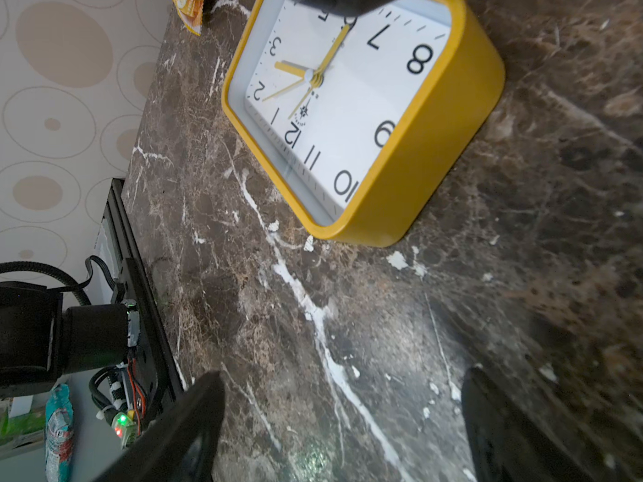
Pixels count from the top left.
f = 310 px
In the left-right direction, the clock is displaced from the claw by 0.3 inches right.
Per the wrist feed, pointing the jaws at the clock needs a move up.
For the fingertips to be even with the clock, the arm must advance 3.8 inches.
